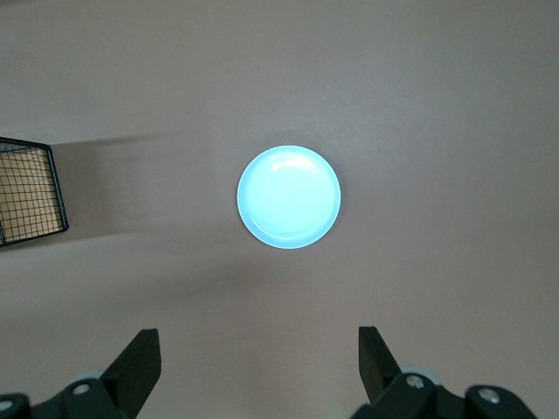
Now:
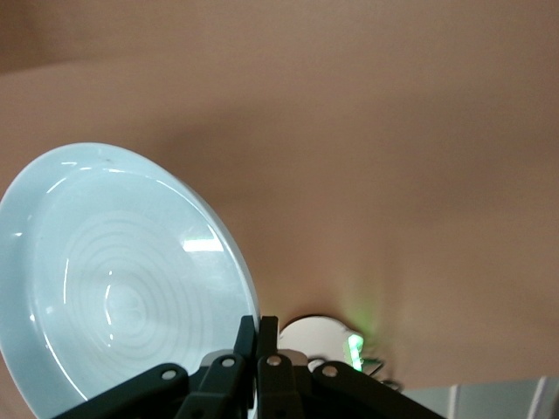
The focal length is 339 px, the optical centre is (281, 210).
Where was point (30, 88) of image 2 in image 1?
[92, 251]
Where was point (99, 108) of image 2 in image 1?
[140, 265]
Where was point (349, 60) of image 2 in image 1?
[327, 235]
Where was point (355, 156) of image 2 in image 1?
[336, 304]
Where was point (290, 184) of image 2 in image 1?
[284, 326]
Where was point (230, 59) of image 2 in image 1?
[241, 234]
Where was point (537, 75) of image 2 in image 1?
[463, 246]
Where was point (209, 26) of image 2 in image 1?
[228, 213]
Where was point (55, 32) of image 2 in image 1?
[120, 215]
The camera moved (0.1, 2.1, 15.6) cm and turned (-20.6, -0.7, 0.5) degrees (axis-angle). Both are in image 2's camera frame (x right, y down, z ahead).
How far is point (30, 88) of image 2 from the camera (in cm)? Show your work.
In image 1: (92, 251)
Lens distortion: small
With the camera's turn undone = (92, 251) rotated by (20.6, 0.7, -0.5) degrees = (93, 129)
Disparity in x = 93 - 30 = 63 px
Pixels from centre = 93 - 281 = -188 px
Depth = (focal length * move right - pixels from centre * move ahead) / disparity = (339 * 0.1 - (-188) * 15.6) / 63 = (33.9 - (-2932.8)) / 63 = 2966.7 / 63 = 47.1 cm
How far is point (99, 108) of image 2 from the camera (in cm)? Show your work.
In image 1: (140, 265)
Lens distortion: small
With the camera's turn undone = (140, 265) rotated by (20.6, 0.7, -0.5) degrees = (144, 143)
Disparity in x = 144 - 99 = 45 px
Pixels from centre = 144 - 281 = -137 px
Depth = (focal length * move right - pixels from centre * move ahead) / disparity = (339 * 0.1 - (-137) * 15.6) / 45 = (33.9 - (-2137.2)) / 45 = 2171.1 / 45 = 48.2 cm
